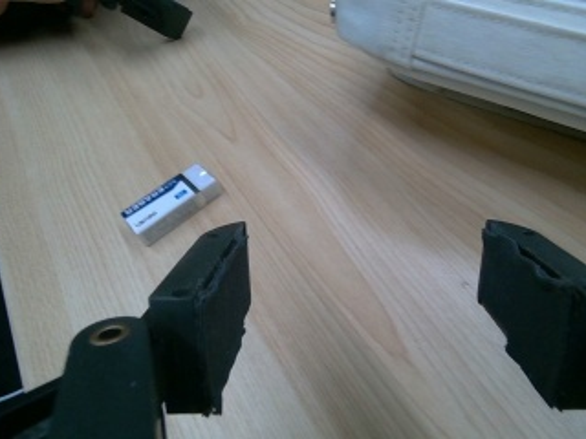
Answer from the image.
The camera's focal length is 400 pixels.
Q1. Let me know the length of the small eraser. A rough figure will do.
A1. 4 cm

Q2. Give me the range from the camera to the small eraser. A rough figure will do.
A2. 18 cm

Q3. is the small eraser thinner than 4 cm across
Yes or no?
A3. yes

